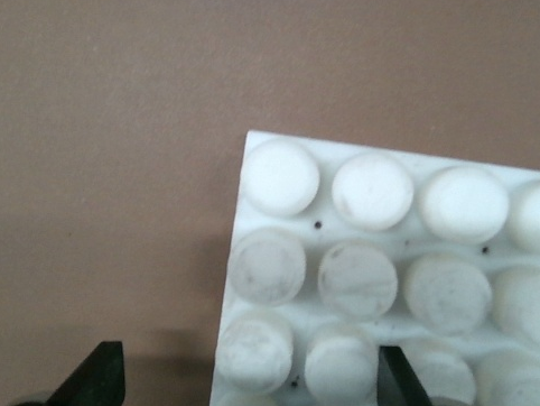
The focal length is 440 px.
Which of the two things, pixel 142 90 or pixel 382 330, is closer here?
pixel 382 330

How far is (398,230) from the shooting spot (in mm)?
156

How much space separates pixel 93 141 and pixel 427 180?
5.18 inches

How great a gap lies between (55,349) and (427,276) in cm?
15.2

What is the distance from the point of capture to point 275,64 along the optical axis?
0.168 metres

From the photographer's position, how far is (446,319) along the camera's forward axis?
0.141m

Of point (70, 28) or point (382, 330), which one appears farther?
point (70, 28)

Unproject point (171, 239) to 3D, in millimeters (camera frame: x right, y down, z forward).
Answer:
(-39, 15, 176)

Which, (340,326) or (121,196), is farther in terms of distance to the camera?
(121,196)

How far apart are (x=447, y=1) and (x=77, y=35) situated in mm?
146

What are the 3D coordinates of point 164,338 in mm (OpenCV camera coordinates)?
(-43, 55, 178)

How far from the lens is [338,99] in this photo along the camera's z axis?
166mm

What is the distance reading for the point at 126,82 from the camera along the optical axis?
0.174 metres

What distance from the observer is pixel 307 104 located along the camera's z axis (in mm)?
167

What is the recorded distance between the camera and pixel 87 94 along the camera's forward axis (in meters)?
0.176

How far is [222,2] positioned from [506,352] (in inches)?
6.59

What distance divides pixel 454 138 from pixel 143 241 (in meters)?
0.128

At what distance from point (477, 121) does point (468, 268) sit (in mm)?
57

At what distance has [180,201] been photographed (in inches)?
6.87

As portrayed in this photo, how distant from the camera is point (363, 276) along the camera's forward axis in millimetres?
143

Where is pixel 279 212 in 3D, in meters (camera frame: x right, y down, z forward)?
(0.003, 0.003, 0.146)
